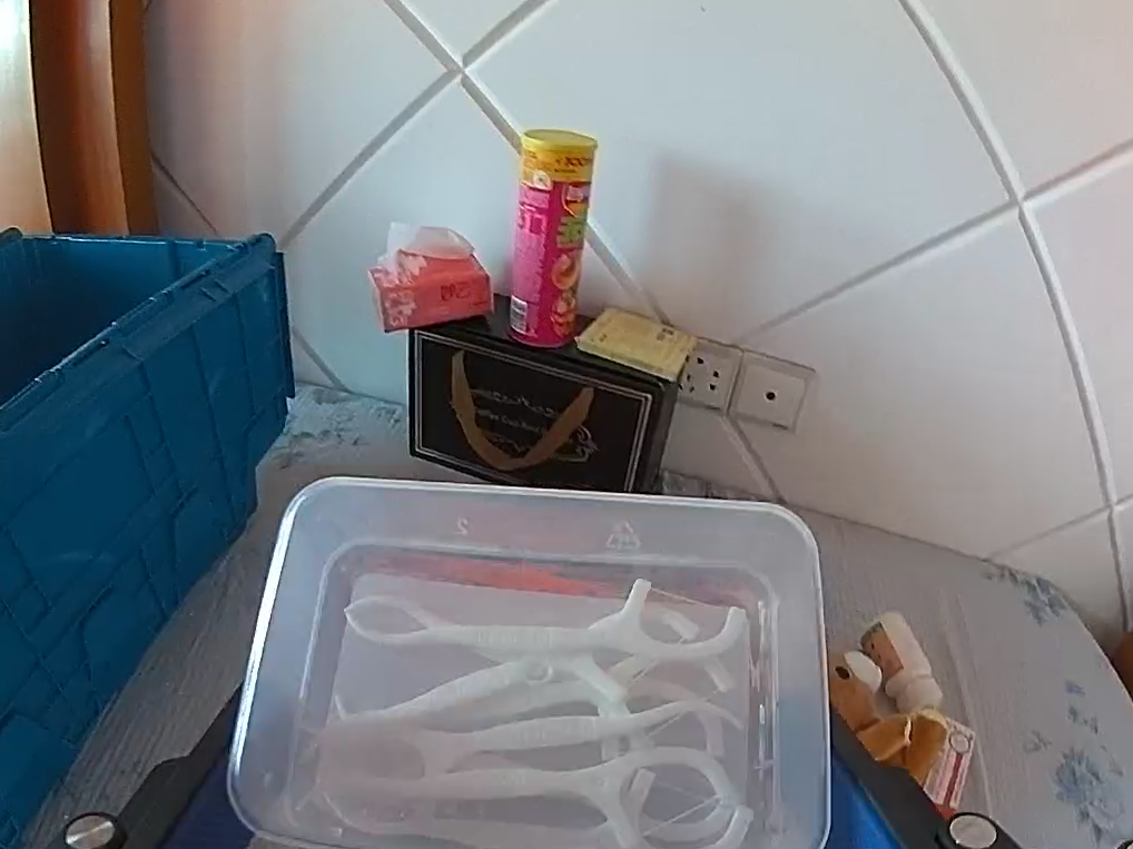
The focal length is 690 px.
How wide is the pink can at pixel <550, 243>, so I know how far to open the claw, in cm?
Around 6.6 centimetres across.
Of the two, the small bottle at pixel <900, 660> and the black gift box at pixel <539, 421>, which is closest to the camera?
The small bottle is closer.
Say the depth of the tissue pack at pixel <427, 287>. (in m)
The tissue pack at pixel <427, 287> sits about 0.657 metres away.
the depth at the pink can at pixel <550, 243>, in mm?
About 596 millimetres from the camera.
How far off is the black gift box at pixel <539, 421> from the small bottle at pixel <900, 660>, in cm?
Approximately 43.7 centimetres.
